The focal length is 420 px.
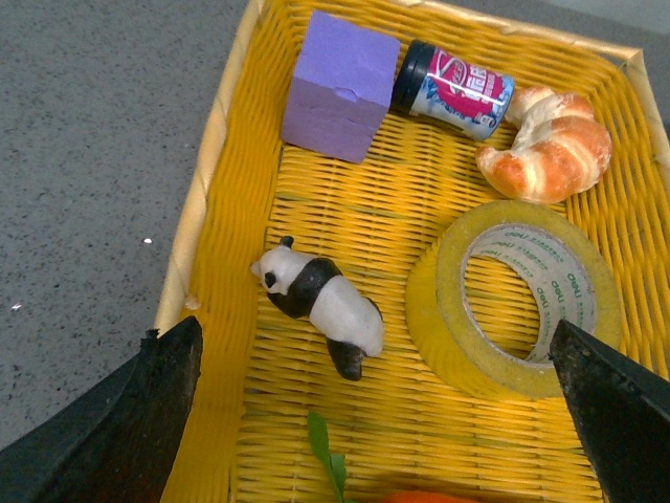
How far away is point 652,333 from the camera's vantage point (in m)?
0.250

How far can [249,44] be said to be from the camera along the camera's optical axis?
24.8 centimetres

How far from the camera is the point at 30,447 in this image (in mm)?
61

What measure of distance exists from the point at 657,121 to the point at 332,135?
22.8 cm

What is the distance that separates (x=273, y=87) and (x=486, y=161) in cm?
15.2

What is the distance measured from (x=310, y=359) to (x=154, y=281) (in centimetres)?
10.3

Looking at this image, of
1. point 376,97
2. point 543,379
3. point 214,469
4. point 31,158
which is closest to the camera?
point 214,469

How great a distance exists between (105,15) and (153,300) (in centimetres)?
22.9

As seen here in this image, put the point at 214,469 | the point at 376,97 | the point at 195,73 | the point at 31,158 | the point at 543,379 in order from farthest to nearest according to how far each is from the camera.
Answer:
the point at 195,73 → the point at 31,158 → the point at 376,97 → the point at 543,379 → the point at 214,469

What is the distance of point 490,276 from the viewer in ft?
0.935

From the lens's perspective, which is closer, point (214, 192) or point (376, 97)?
point (214, 192)

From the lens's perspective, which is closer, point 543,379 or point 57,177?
point 543,379

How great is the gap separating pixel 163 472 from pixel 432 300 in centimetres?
16.3

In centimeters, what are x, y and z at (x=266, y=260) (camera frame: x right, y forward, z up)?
(-3.6, 22.0, -0.1)

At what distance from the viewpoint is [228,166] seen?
0.726 ft

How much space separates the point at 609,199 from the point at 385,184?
0.523ft

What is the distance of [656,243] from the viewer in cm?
26.3

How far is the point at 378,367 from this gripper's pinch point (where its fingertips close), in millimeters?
153

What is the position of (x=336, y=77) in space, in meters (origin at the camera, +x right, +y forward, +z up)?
(0.001, 0.237, 0.103)

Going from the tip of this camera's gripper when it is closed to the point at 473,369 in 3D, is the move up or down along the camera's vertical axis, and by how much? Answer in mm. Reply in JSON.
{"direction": "down", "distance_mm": 37}

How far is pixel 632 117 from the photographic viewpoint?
0.979 feet

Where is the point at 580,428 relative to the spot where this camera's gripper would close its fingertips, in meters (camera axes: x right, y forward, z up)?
(0.044, -0.011, -0.019)

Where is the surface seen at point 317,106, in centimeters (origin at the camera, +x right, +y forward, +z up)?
(-1.0, 24.8, 9.0)

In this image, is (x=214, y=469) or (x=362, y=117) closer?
(x=214, y=469)

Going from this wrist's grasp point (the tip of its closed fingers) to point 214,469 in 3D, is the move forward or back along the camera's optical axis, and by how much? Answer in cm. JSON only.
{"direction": "forward", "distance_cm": 8.8}

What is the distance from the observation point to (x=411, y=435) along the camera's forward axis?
9.20 inches

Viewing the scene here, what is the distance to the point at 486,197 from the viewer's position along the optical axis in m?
0.307
